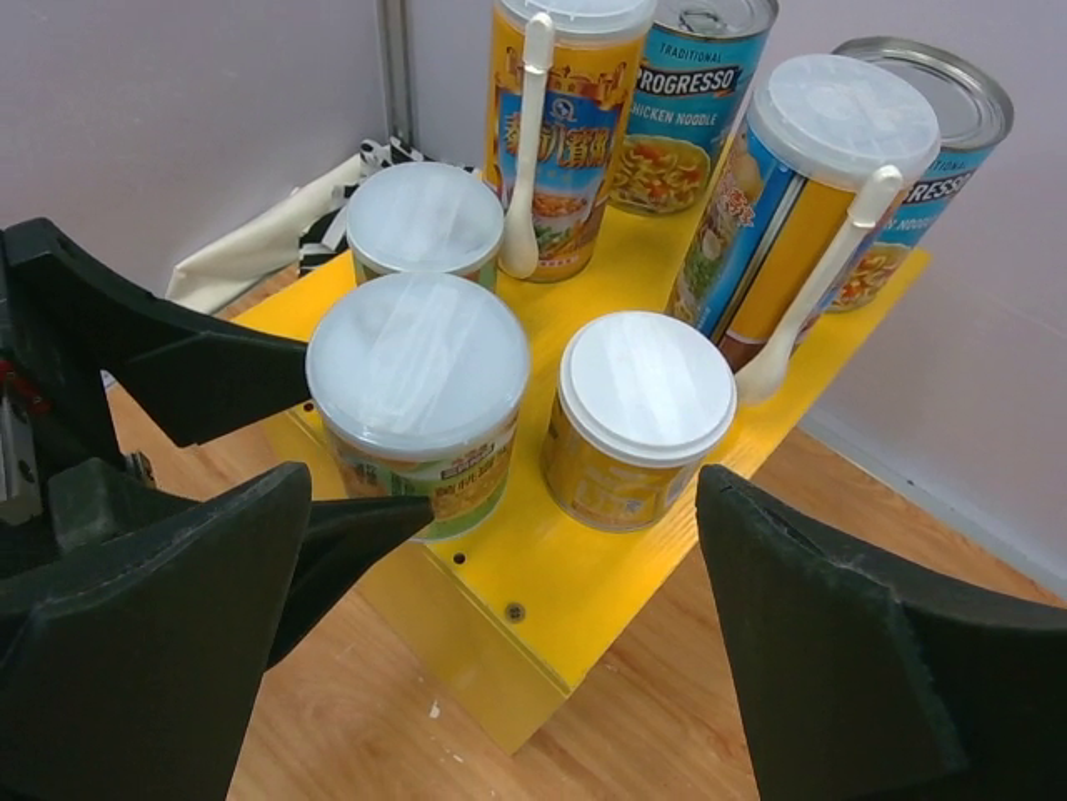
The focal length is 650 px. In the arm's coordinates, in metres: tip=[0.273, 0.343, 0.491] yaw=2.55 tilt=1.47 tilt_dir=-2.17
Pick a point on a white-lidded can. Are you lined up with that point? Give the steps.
White-lidded can: pixel (417, 357)
Going straight down, the gripper lands at: (472, 743)
Error right in the image ~ -0.027 m
Error up in the image ~ 0.066 m
Image right, in the arm's axes = (cos(yaw), sin(yaw)) = (cos(2.55), sin(2.55)) = (-0.830, 0.558)
Image up, in the arm's axes = (-sin(yaw), cos(yaw)) = (-0.558, -0.830)
Move = error right * image right + error up * image up = -0.027 * (-0.830, 0.558) + 0.066 * (-0.558, -0.830) = (-0.014, -0.070) m
New position = tip + move = (0.273, 0.343) + (-0.014, -0.070) = (0.259, 0.273) m
Distance to move = sqrt((-0.014)**2 + (-0.070)**2) = 0.071 m
Lined up (within 0.02 m)? 0.071 >= 0.02, so no
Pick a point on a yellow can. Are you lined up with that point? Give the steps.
Yellow can: pixel (602, 34)
Going straight down, the gripper lands at: (472, 743)
Error right in the image ~ 0.034 m
Error up in the image ~ 0.183 m
Image right, in the arm's axes = (cos(yaw), sin(yaw)) = (cos(2.55), sin(2.55)) = (-0.830, 0.558)
Image up, in the arm's axes = (-sin(yaw), cos(yaw)) = (-0.558, -0.830)
Move = error right * image right + error up * image up = 0.034 * (-0.830, 0.558) + 0.183 * (-0.558, -0.830) = (-0.130, -0.133) m
New position = tip + move = (0.273, 0.343) + (-0.130, -0.133) = (0.143, 0.210) m
Distance to move = sqrt((-0.130)**2 + (-0.133)**2) = 0.186 m
Lined up (within 0.02 m)? 0.186 >= 0.02, so no
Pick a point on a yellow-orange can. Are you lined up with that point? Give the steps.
Yellow-orange can: pixel (646, 399)
Going straight down, the gripper lands at: (472, 743)
Error right in the image ~ 0.053 m
Error up in the image ~ 0.062 m
Image right, in the arm's axes = (cos(yaw), sin(yaw)) = (cos(2.55), sin(2.55)) = (-0.830, 0.558)
Image up, in the arm's axes = (-sin(yaw), cos(yaw)) = (-0.558, -0.830)
Move = error right * image right + error up * image up = 0.053 * (-0.830, 0.558) + 0.062 * (-0.558, -0.830) = (-0.079, -0.022) m
New position = tip + move = (0.273, 0.343) + (-0.079, -0.022) = (0.194, 0.321) m
Distance to move = sqrt((-0.079)**2 + (-0.022)**2) = 0.082 m
Lined up (within 0.02 m)? 0.082 >= 0.02, so no
